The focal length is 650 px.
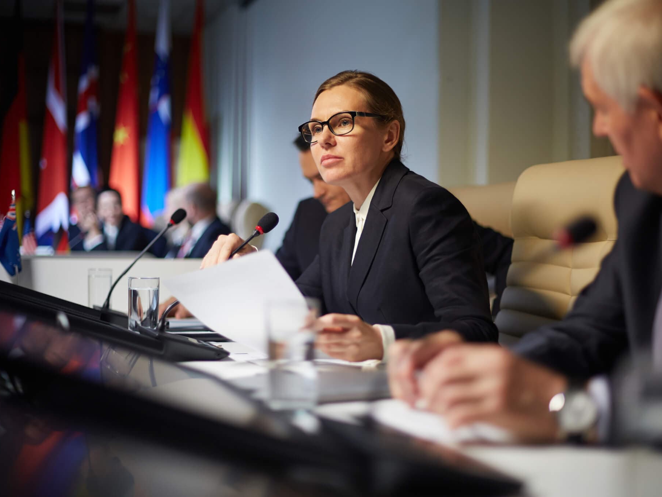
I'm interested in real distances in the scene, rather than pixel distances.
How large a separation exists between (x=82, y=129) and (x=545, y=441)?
6573 millimetres

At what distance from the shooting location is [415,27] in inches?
154

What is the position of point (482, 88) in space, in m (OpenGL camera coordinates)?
(0.82, 0.86, -3.47)

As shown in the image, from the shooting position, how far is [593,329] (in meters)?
0.84

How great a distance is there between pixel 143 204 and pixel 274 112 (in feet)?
6.49

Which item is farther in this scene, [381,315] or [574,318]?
[381,315]

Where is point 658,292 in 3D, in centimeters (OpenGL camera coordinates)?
(41, -5, -80)

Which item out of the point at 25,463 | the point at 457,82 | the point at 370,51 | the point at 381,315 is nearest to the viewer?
the point at 25,463

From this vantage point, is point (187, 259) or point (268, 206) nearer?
point (187, 259)

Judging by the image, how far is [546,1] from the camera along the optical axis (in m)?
3.42

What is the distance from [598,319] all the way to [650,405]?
16.3 inches

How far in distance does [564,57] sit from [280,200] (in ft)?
12.0

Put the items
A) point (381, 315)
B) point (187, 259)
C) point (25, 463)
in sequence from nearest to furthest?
point (25, 463)
point (381, 315)
point (187, 259)

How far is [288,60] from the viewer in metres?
6.35

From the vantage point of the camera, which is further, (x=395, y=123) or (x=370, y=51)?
(x=370, y=51)

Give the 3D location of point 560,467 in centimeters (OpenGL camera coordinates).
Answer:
(17, -17, -49)

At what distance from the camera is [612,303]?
84 cm

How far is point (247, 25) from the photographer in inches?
297

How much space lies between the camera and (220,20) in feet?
27.0

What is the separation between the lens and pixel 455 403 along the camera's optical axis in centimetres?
57

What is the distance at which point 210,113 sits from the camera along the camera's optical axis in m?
8.86

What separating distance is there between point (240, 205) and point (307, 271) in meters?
4.24

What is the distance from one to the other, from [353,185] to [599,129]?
0.93 metres
